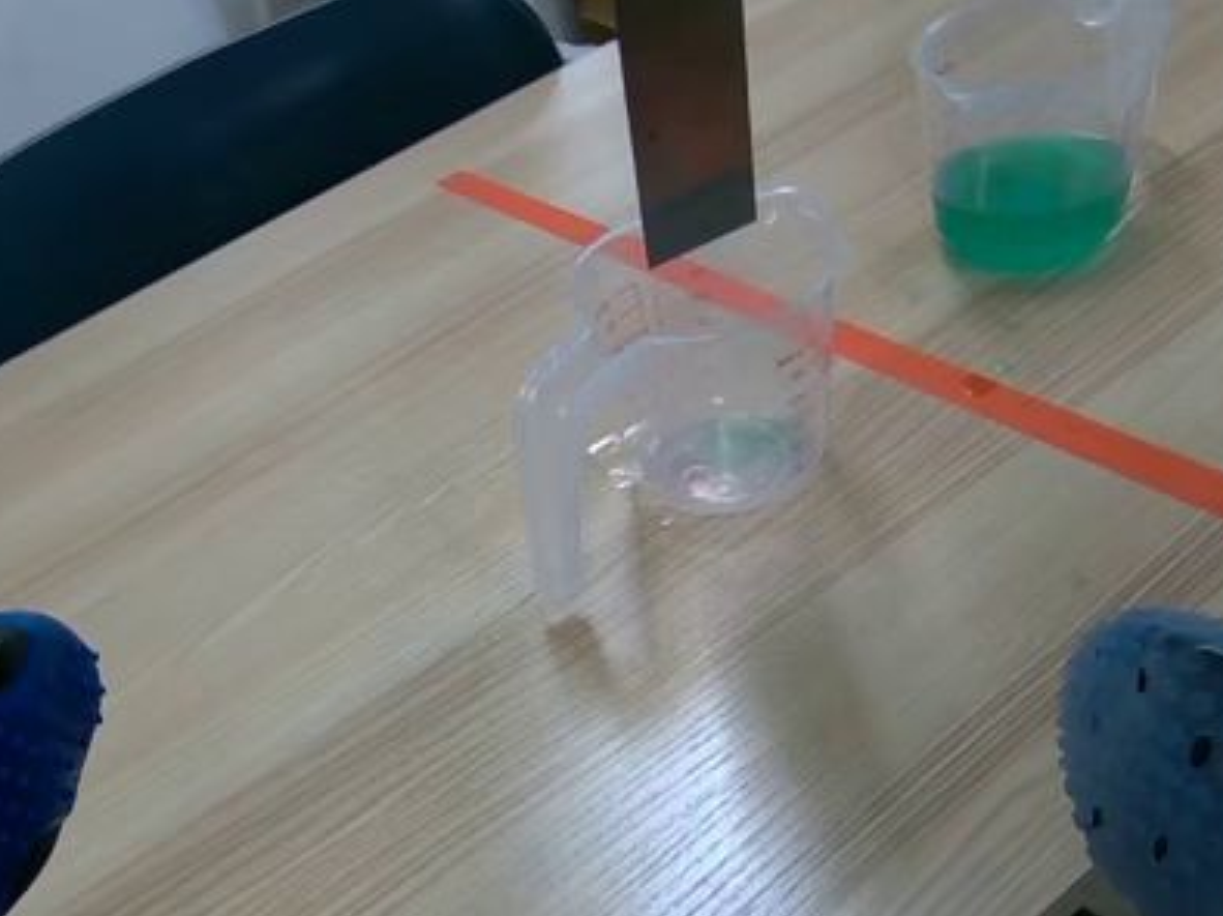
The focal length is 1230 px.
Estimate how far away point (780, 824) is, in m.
0.35
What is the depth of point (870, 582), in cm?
40.5
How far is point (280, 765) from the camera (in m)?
0.41
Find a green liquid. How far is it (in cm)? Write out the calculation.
Position in the image: (1028, 206)
Edges: (935, 204), (1125, 204)
Size in the image = 1125 - 935 = 190 px
True size ≈ 7.3 cm
Distance from the camera = focal length × true size / size in the image = 1230 × 7.3 / 190 = 47.3 cm
